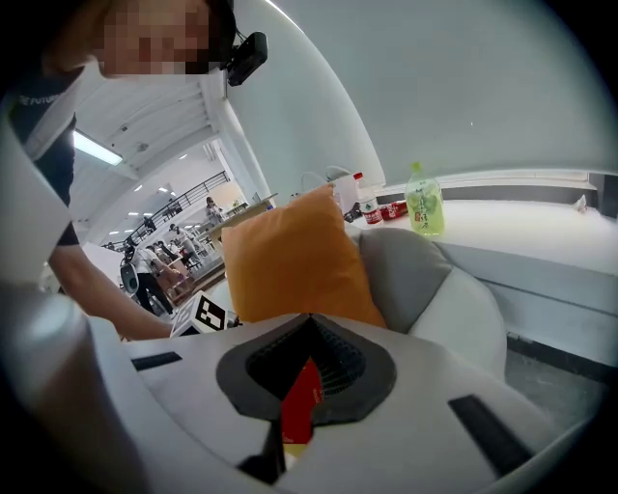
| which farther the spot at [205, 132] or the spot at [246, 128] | The spot at [205, 132] |
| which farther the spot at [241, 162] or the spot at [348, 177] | The spot at [241, 162] |
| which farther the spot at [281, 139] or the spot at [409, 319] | The spot at [281, 139] |
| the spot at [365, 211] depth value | 51.5 centimetres |
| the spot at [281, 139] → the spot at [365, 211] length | 110.2 centimetres |
